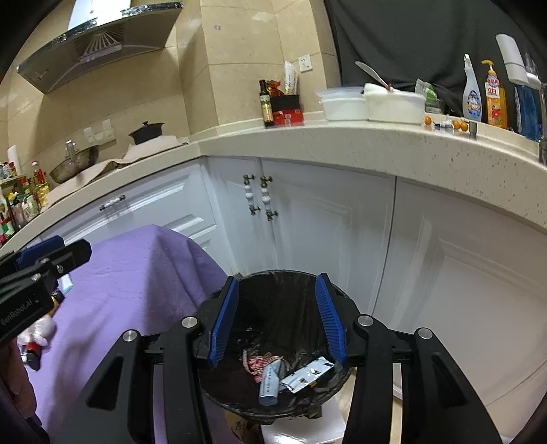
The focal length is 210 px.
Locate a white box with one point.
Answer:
[308,427]

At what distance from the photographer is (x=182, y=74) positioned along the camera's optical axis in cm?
96.2

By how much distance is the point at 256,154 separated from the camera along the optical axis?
1.506ft

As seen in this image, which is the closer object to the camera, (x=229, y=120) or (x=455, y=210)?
(x=455, y=210)

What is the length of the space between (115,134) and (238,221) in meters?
1.00

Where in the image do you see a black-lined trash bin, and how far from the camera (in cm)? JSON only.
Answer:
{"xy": [284, 307], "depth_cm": 39.4}

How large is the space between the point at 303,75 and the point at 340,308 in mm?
1137

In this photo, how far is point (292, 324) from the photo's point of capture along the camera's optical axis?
38.6 centimetres

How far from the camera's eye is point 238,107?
2.831ft

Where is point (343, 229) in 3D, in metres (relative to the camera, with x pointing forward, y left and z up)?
(0.384, -0.125, 0.002)

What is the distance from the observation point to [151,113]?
99.8 centimetres

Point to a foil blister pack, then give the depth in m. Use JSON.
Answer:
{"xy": [304, 374], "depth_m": 0.318}

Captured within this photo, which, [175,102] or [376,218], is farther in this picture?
[175,102]

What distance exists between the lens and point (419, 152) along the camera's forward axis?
186mm

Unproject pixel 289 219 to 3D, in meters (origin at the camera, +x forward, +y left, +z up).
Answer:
(0.515, -0.030, 0.027)

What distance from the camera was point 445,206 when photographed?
0.672ft

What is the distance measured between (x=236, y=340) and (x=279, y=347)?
9.2cm

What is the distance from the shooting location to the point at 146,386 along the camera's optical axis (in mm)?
53

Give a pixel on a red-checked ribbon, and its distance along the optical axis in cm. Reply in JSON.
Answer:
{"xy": [258, 362], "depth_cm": 35.9}

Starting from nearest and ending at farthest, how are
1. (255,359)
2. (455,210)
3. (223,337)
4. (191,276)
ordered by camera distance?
(223,337) < (455,210) < (255,359) < (191,276)

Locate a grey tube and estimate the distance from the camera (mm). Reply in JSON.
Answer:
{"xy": [270, 379], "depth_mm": 299}

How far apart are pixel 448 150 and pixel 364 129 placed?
0.11 meters
